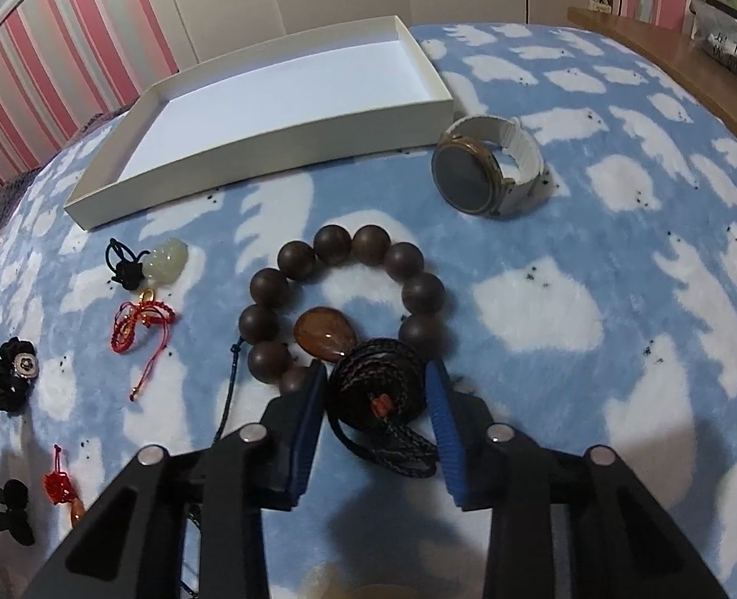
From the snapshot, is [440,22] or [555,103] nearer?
[555,103]

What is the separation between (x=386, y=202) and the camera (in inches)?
7.55

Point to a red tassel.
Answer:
(61, 488)

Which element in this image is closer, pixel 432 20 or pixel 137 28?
pixel 432 20

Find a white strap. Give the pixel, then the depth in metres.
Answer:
[530, 155], 0.180 metres

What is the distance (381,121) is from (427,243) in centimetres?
8.6

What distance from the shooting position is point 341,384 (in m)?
0.117

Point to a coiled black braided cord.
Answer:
[380, 392]

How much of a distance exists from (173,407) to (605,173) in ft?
0.932

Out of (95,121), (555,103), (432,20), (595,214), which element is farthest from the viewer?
(95,121)

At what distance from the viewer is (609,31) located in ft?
1.145

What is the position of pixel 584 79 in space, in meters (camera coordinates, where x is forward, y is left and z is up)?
(0.239, -0.208, 0.208)

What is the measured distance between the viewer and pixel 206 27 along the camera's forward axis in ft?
2.488

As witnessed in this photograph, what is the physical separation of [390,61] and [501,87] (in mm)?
123

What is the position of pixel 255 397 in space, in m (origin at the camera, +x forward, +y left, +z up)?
(0.144, 0.050, -0.044)

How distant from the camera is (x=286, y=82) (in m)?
0.304

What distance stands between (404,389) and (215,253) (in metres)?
0.140

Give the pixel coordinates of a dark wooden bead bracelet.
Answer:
(340, 295)

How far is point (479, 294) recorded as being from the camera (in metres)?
0.154

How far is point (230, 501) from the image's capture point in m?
0.055

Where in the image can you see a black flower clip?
(16, 375)

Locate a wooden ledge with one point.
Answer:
[715,90]

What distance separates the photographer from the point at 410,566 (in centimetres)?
10.0
